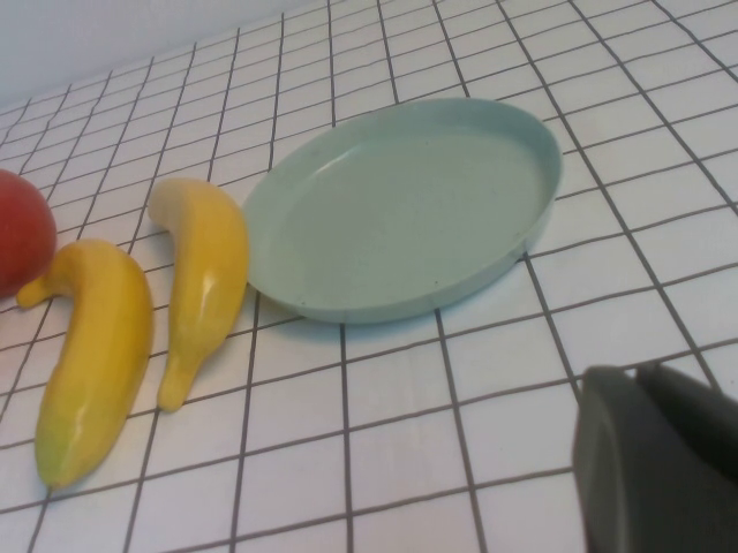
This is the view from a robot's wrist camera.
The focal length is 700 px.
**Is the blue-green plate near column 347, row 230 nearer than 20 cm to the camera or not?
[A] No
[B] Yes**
A

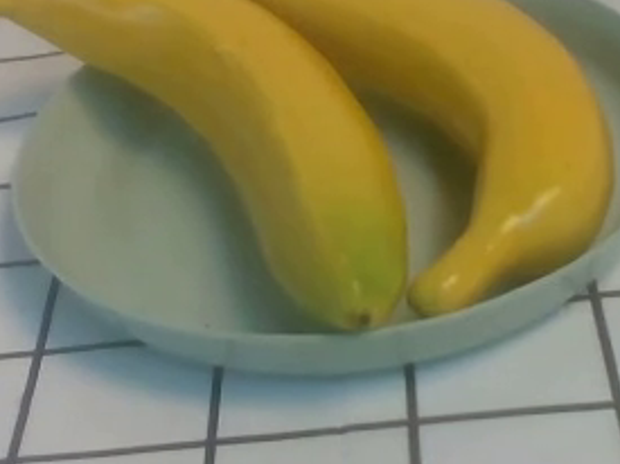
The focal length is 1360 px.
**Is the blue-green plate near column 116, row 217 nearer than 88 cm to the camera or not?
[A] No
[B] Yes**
B

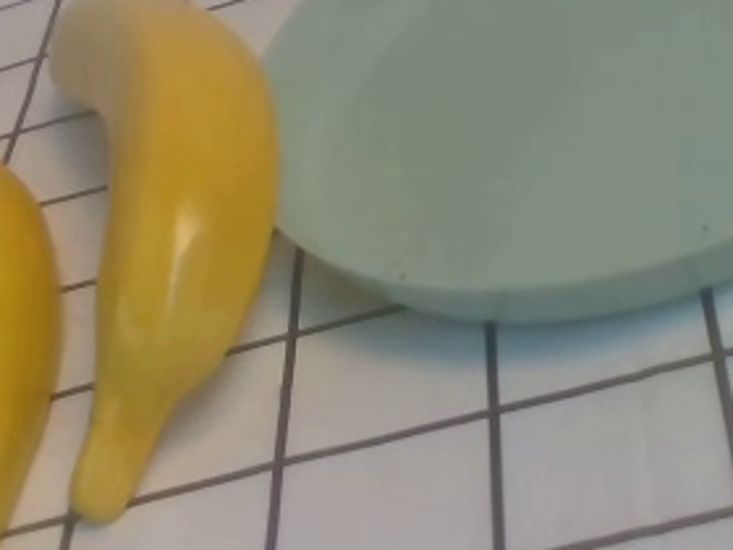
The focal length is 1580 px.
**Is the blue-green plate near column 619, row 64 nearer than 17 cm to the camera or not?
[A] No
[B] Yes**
A

